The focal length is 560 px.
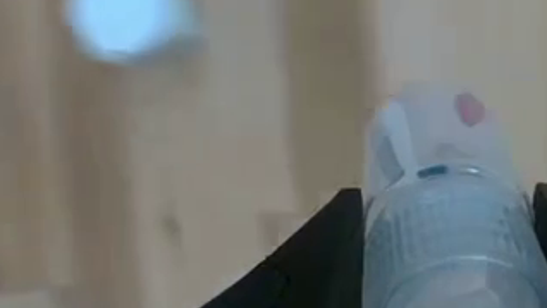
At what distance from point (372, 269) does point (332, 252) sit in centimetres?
1.2

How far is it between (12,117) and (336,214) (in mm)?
295

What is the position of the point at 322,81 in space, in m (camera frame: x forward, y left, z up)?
(0.344, -0.031, 0.045)

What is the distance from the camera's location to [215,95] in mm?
344

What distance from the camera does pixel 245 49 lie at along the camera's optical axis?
1.118ft

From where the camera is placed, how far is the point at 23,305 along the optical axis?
1.168 ft

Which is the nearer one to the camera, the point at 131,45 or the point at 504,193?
the point at 504,193

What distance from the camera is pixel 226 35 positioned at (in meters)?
0.340

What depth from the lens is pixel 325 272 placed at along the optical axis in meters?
0.073

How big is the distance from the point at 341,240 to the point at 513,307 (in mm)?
27

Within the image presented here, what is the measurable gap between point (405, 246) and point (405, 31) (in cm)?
13.1

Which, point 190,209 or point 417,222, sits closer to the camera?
point 417,222

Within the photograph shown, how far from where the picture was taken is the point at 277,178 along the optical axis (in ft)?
1.150

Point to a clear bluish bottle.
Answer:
(453, 255)

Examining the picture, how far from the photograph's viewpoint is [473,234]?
79 mm

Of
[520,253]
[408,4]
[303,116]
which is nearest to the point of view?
[520,253]

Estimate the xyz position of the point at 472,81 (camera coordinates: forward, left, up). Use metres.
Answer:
(0.199, -0.074, 0.027)

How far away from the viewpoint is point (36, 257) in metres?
0.353
